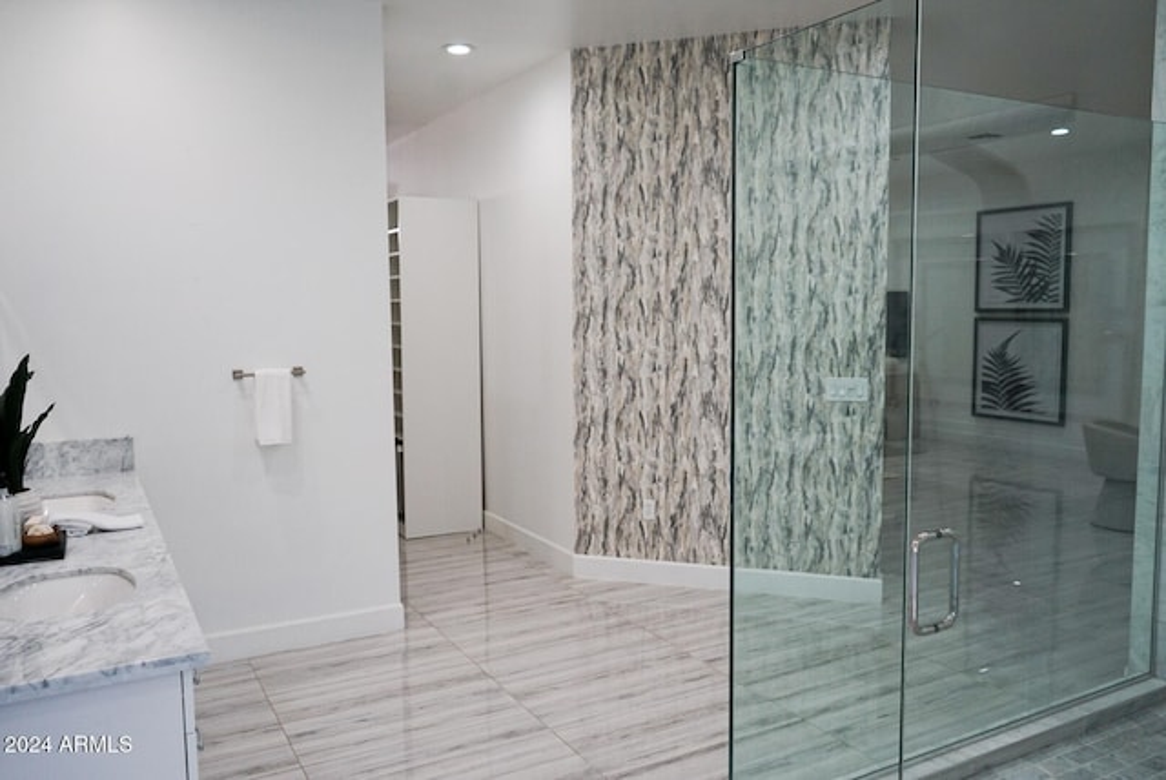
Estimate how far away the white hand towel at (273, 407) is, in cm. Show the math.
Edge pixels: (271, 368), (273, 446)
Actual size: about 31.6 cm
Size in pixels = sqrt((273 - 271)^2 + (446 - 368)^2) = 78 px
Focal length: about 910 px
Depth = focal length * actual size / size in pixels = 910 * 31.6 / 78 = 368.7 cm
